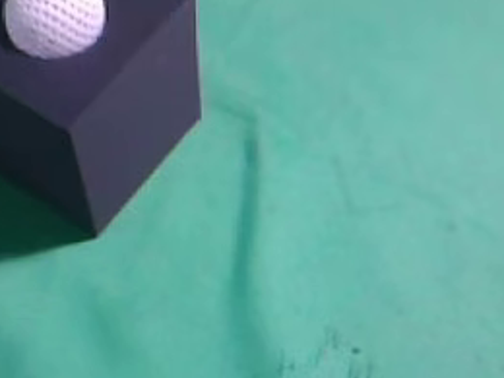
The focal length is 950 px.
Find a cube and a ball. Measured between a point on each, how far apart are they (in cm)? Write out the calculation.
Cube: at (95, 95), depth ≈ 36.0 cm
Ball: at (55, 10), depth ≈ 36.4 cm
Difference across the image ≈ 3.7 cm
Depth difference = 36.4 − 36.0 = 0.4 cm
Distance = √(difference across the image² + depth difference²) = √(3.7² + 0.4²) = 3.7 cm
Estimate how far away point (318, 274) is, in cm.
41.1
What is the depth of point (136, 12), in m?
0.376
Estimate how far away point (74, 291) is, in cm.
41.8
